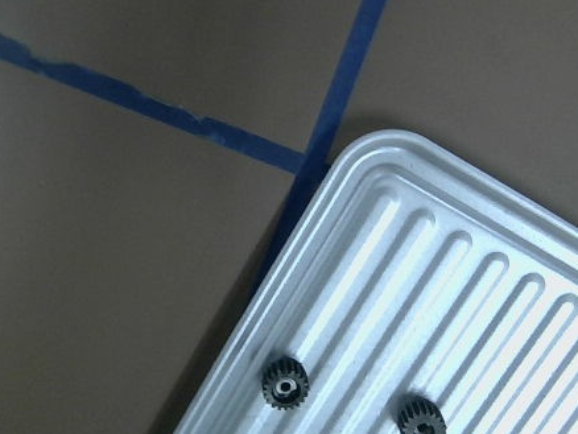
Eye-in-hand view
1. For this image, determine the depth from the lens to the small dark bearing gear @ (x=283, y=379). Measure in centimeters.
27.6
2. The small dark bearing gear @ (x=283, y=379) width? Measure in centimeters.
2.0
